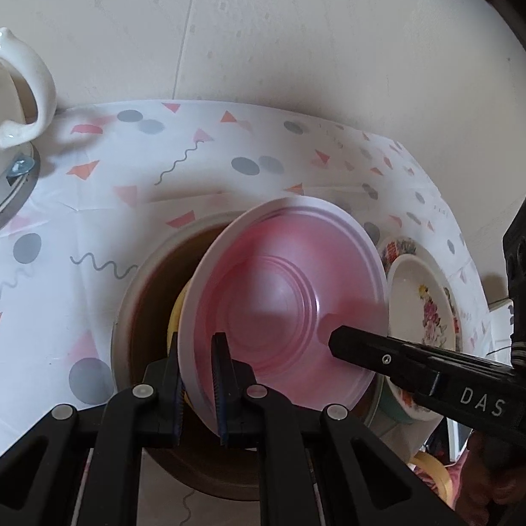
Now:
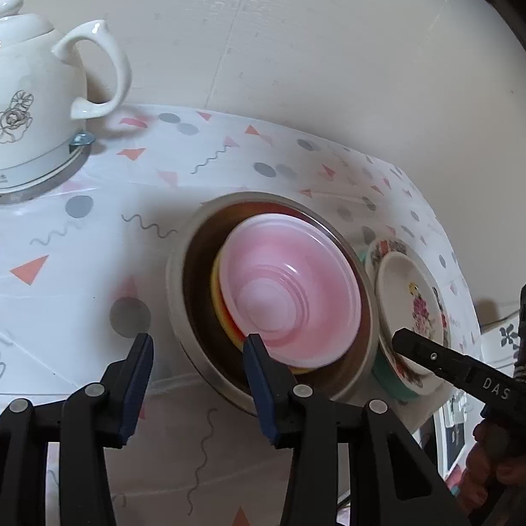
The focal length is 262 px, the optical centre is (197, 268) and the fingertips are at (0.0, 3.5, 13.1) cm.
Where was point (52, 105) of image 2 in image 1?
out of view
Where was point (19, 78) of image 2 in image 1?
out of view
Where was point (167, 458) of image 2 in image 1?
[149, 515]
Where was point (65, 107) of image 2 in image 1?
out of view
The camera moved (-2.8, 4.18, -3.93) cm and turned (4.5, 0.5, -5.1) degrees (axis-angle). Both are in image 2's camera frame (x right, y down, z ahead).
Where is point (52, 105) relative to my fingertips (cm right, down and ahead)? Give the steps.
Match in image 1: out of view, so can't triangulate
Depth by eye: about 15.6 cm
Right of the camera: about -11.6 cm
Down from the camera: about -13.1 cm
Offset = (right, down, depth) - fingertips = (-11.6, -13.1, 15.6) - (0.0, 3.5, 13.1) = (-11.6, -16.6, 2.5) cm
Is that point where the fingertips would close? no
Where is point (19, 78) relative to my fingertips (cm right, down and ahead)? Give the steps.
Match in image 1: out of view, so can't triangulate
Depth by eye: about 11.8 cm
Right of the camera: about -12.9 cm
Down from the camera: about -13.9 cm
Offset = (right, down, depth) - fingertips = (-12.9, -13.9, 11.8) - (0.0, 3.5, 13.1) = (-12.9, -17.4, -1.3) cm
Is that point where the fingertips would close? no
